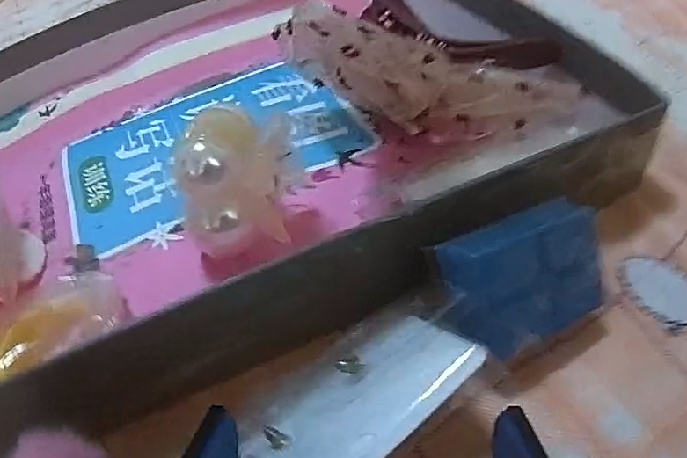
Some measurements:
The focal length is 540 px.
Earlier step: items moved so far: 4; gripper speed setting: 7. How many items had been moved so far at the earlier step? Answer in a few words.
4 items
What gripper opening do I need for the blue box at (x=526, y=275)?
Approximately 1.3 inches.
distance camera the thing at (x=407, y=68)
The camera is 6.6 inches from the thing at (x=407, y=68).
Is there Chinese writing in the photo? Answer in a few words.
Yes, there is.
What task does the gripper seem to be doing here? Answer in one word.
Sorting
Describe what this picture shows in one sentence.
A shallow dark-rimmed box holds a pink printed cover with Chinese writing and several small decorative items on it, while a blue block and a flat pale item lie outside it near the gripper's tips.
